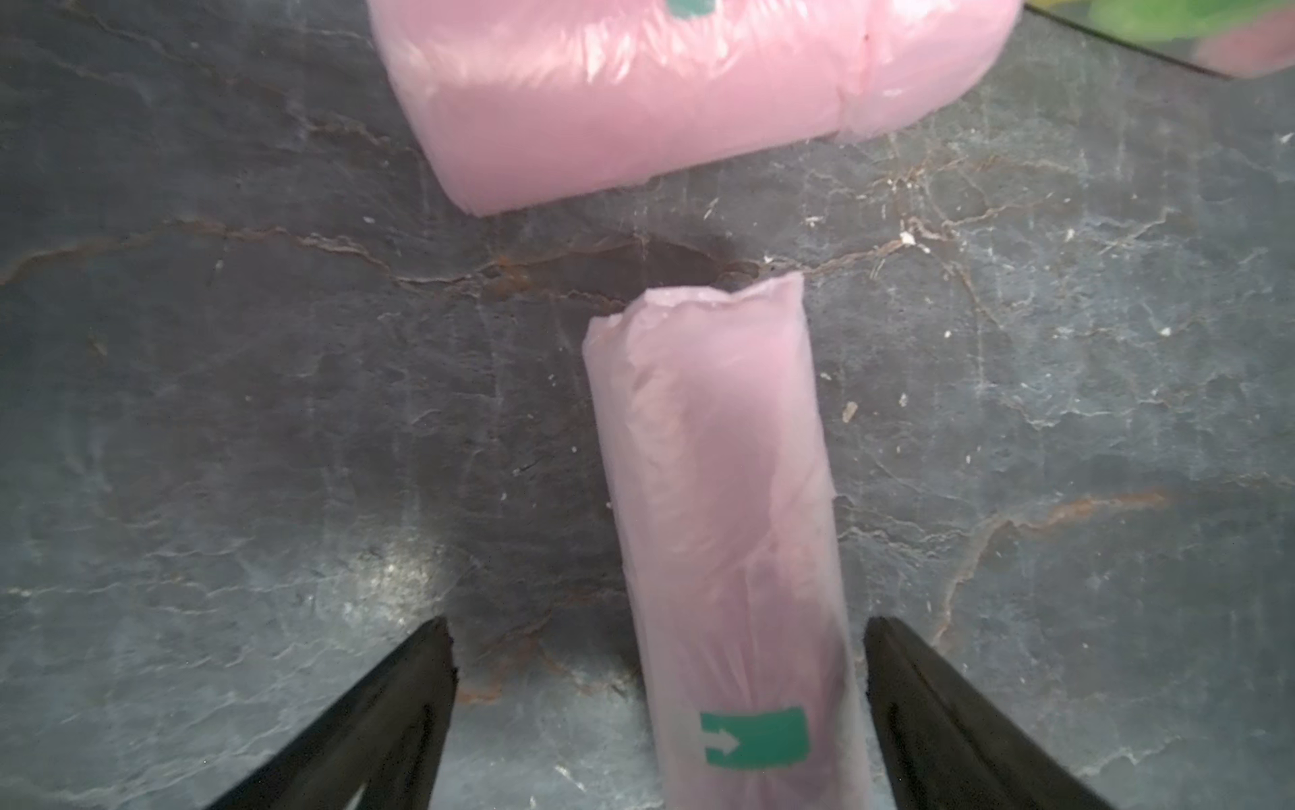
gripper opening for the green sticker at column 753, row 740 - 10 mm
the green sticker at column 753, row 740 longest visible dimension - 20 mm
